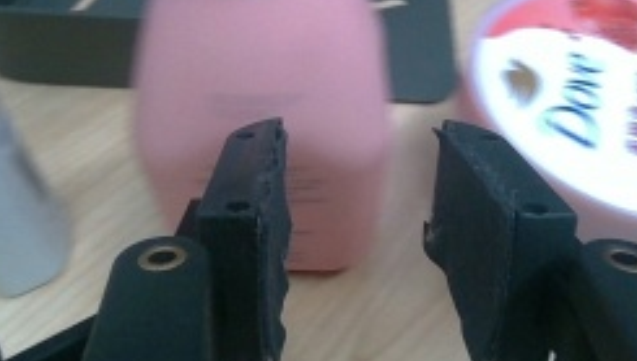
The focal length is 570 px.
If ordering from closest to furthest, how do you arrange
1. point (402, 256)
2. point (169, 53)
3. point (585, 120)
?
point (169, 53)
point (585, 120)
point (402, 256)

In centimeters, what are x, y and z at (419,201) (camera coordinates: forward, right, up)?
(21.5, 3.8, -0.8)

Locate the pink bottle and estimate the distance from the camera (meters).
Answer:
[260, 84], 0.128 meters

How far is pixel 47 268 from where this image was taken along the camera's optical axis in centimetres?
19.1

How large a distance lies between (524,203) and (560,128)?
86mm

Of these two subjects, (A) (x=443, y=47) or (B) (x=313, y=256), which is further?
(A) (x=443, y=47)

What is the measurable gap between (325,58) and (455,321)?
104mm

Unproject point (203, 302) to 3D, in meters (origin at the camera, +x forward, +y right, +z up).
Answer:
(0.063, -0.013, -0.014)

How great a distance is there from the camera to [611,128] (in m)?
0.151

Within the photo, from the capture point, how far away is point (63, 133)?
234 mm

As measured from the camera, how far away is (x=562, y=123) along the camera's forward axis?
15.2 centimetres

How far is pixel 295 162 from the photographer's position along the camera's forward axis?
0.467ft

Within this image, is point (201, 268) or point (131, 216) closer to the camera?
point (201, 268)

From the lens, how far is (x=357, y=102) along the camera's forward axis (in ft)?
0.456

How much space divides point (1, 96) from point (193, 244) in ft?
0.721

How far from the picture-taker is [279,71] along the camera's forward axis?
0.418ft

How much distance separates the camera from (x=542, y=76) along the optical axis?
163mm
